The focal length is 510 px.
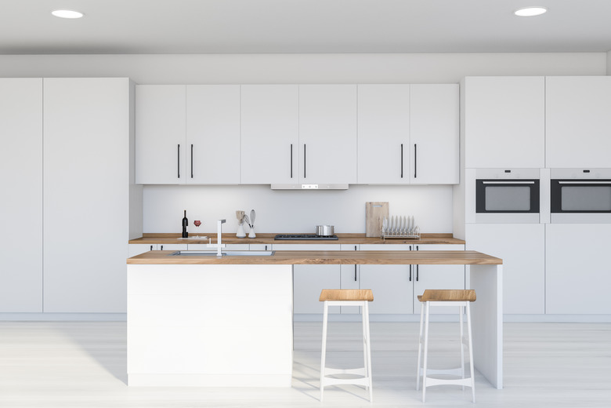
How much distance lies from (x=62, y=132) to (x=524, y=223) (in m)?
4.85

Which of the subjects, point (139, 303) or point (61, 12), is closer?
point (139, 303)

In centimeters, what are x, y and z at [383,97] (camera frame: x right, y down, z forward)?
(83, -114, 549)

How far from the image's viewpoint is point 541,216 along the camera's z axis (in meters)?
5.27

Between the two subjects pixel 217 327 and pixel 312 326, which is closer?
pixel 217 327

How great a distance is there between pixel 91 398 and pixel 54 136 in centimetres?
310

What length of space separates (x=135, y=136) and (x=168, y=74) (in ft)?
2.79

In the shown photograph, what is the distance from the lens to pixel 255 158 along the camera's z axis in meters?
5.51

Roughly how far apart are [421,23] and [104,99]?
10.7ft

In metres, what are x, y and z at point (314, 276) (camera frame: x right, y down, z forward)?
(0.09, 0.75, 5.29)

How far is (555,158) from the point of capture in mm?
5262

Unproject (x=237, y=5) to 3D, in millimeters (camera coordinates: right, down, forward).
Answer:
(-573, -1674, 4340)

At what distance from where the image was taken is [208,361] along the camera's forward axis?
3381 mm

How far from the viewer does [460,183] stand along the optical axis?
18.0 ft

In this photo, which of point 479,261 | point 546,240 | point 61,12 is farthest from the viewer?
point 546,240

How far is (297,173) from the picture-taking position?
5.52m

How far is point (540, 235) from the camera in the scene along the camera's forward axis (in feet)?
17.3

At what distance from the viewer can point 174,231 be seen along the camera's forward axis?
5.90 meters

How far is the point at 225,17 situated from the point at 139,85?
4.71 feet

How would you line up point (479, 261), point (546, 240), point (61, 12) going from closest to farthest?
point (479, 261)
point (61, 12)
point (546, 240)

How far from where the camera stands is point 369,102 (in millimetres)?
5492

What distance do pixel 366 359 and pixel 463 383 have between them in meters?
0.60
